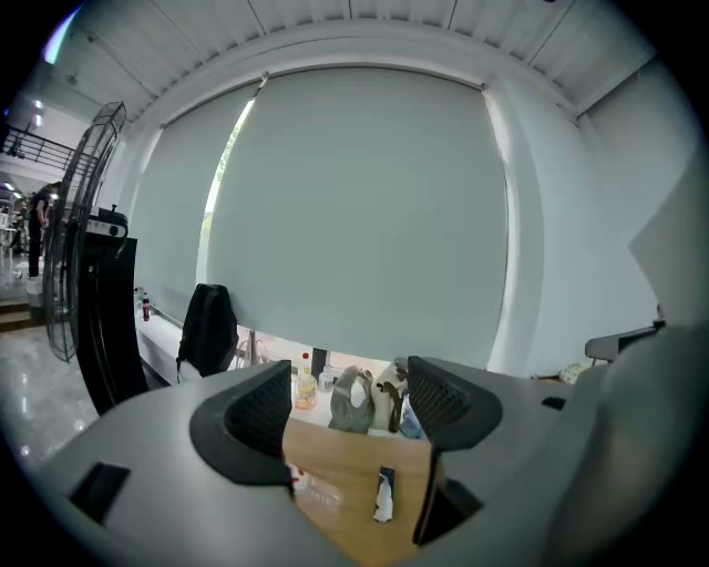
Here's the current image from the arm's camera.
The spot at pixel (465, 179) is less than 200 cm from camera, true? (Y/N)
Y
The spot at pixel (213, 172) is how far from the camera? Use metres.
It's 0.820 m away.
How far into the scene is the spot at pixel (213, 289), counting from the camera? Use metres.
0.690 m or so.
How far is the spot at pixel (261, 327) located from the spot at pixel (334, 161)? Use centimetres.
About 93.7 cm.
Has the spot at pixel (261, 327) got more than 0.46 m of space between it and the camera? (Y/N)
Y
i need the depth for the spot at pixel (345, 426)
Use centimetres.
Around 49.7 cm.
